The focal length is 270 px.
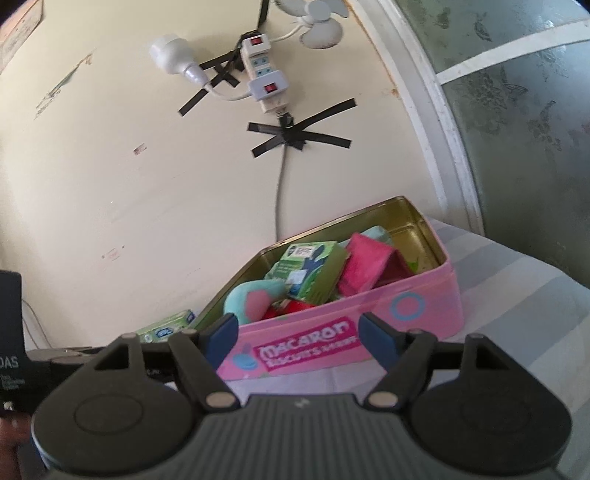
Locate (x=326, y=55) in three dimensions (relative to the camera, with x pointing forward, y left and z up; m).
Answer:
(0.458, -0.050, 0.414)

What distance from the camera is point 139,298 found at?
0.599 metres

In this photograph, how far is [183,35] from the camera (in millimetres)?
416

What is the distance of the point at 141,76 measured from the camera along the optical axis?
44.1 cm

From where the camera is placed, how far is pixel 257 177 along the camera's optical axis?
0.532 metres

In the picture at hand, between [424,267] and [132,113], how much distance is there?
644mm

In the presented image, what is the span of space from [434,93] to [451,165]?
0.156 meters

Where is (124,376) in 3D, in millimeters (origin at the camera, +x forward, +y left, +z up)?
(57, 48, -32)

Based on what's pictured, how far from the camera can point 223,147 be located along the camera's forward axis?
1.670 ft

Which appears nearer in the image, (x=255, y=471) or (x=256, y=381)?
(x=255, y=471)

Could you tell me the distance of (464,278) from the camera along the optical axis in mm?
273

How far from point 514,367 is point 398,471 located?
5.4 cm

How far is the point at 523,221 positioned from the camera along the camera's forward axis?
360 millimetres

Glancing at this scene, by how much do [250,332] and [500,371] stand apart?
227 millimetres

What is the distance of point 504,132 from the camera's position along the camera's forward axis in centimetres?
31.4

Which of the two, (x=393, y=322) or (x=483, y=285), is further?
(x=483, y=285)

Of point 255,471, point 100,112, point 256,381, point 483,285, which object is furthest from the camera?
point 100,112

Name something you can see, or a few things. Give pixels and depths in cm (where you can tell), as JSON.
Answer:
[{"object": "pink cloth", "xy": [365, 266], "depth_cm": 28.5}, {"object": "power strip", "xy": [264, 70], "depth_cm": 43.2}, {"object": "green toothpaste box", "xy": [166, 327]}, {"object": "open pink Macaron tin", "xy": [424, 295], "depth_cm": 20.2}, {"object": "teal plush", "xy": [243, 299], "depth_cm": 31.1}]
